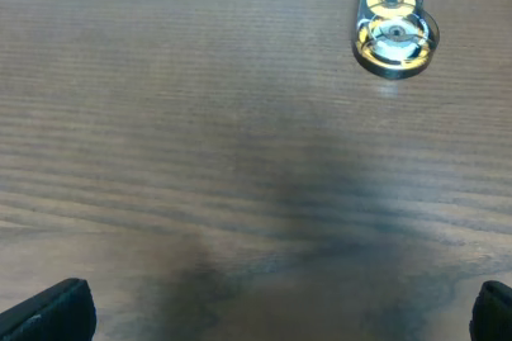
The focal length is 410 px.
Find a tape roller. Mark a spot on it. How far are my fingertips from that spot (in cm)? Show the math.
Where the fingertips would meet: pixel (276, 302), depth ≈ 9.5 cm
Tape roller: pixel (396, 39), depth ≈ 22.7 cm
Ahead = object depth - fingertip depth = 22.7 - 9.5 = 13.2 cm
Right of the fingertips ≈ 6.5 cm
Down from the fingertips ≈ -9.8 cm
Straight-line distance = √(ahead² + right² + down²) = √(13.2² + 6.5² + (-9.8)²) = 17.7 cm
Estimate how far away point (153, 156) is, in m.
0.209
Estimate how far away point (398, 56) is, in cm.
22.5
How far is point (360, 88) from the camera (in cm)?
22.7
